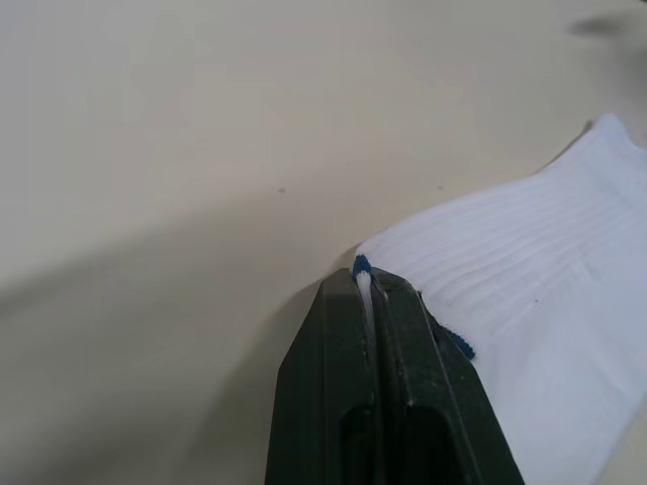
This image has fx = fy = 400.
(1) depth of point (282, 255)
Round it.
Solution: About 10 centimeters from the camera.
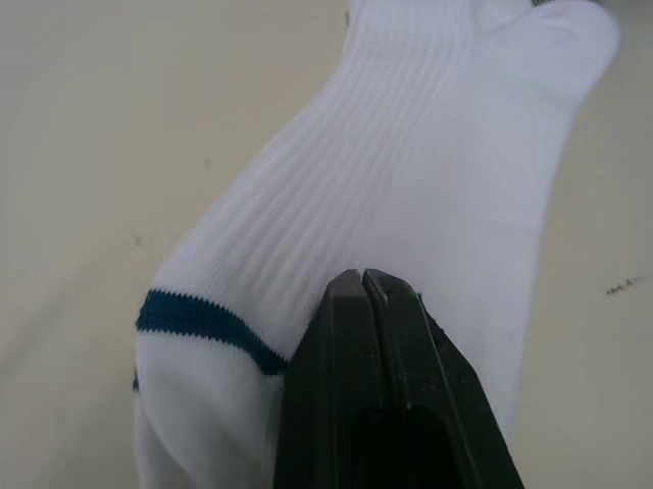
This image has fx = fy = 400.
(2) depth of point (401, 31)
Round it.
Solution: About 14 centimeters from the camera.
